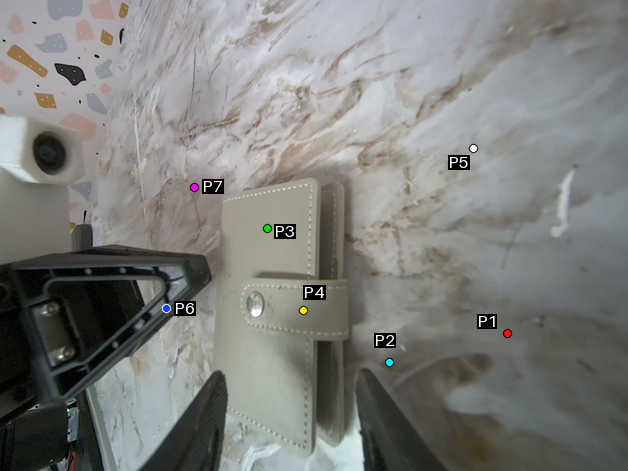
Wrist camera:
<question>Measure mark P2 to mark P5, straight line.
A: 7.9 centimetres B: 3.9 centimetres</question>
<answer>A</answer>
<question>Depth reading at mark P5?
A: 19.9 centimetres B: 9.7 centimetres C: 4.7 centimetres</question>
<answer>B</answer>
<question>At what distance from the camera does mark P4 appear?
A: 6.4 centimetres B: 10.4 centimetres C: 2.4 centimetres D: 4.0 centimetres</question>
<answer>B</answer>
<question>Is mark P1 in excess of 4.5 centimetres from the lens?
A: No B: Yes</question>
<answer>B</answer>
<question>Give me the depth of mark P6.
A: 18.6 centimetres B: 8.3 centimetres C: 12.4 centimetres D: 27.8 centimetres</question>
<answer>C</answer>
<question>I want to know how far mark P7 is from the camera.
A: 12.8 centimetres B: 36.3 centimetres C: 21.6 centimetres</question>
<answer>C</answer>
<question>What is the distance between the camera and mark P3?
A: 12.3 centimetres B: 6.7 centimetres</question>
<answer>A</answer>
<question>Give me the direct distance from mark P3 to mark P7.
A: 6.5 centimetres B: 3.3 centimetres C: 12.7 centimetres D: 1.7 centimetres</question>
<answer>C</answer>
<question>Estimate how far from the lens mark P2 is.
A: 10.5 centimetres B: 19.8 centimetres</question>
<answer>A</answer>
